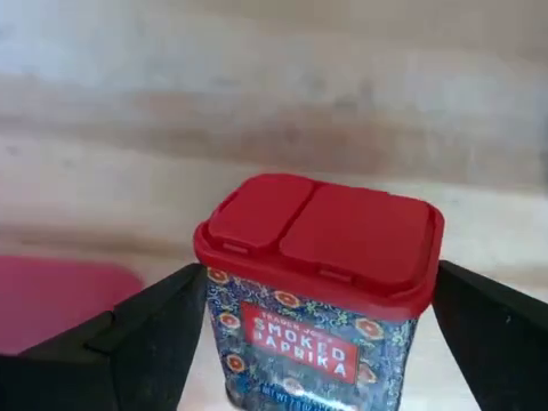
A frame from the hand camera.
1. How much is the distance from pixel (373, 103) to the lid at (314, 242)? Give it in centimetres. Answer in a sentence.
They're about 5 centimetres apart.
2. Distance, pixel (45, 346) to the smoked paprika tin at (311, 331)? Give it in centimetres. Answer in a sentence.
It comes to 6 centimetres.
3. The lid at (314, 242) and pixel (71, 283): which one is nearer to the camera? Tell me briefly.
the lid at (314, 242)
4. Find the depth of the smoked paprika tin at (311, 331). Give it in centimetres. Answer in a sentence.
That's 10 centimetres.
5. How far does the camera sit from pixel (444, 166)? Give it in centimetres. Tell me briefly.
Somewhere near 13 centimetres.
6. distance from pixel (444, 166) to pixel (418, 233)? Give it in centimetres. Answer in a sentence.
That's roughly 5 centimetres.
